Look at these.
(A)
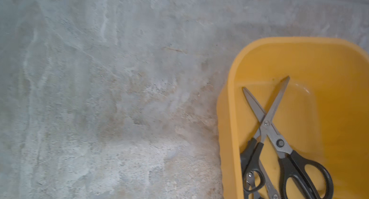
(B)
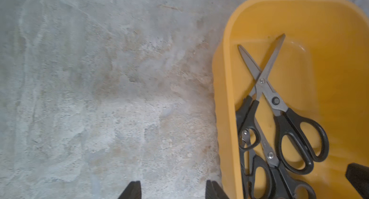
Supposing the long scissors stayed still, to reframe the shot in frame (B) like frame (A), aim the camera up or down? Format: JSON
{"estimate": "up"}
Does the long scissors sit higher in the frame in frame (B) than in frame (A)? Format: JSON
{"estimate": "yes"}
